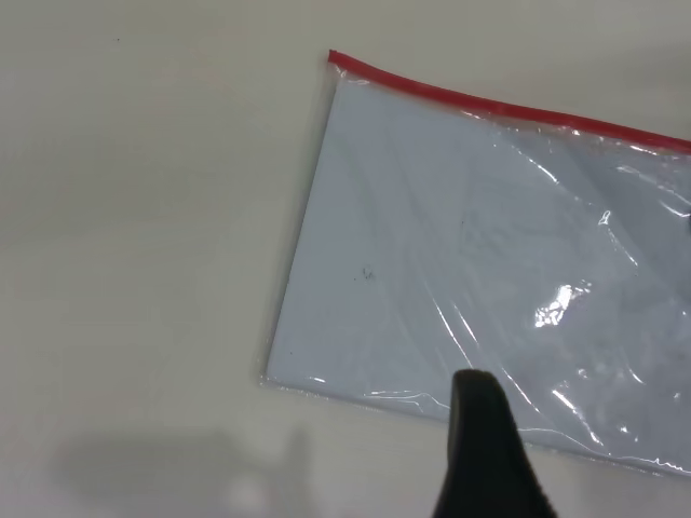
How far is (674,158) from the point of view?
0.486 m

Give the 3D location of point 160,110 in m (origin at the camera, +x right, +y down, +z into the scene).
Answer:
(-0.124, -0.101, 0.430)

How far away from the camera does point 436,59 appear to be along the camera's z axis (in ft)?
1.556

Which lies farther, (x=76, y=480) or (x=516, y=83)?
(x=516, y=83)

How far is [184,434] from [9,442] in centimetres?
9.1

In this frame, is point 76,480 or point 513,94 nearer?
point 76,480

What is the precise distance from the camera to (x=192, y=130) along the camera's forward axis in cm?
43.1

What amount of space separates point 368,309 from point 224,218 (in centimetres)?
11.0

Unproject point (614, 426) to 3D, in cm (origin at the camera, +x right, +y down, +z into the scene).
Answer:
(17.4, 10.6, 44.2)

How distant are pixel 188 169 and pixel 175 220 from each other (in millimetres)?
35

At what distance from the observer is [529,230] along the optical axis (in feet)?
1.526

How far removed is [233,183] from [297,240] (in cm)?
5.5

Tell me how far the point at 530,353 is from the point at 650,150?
0.580 feet

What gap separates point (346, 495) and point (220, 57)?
29.4 cm

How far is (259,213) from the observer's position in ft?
1.410

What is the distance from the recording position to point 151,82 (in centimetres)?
43.2

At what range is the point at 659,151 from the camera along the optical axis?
48.4 cm

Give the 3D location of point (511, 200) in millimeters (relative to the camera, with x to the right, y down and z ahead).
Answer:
(112, -47, 467)

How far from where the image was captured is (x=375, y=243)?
43.9 centimetres

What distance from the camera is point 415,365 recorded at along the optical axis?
42.5 cm
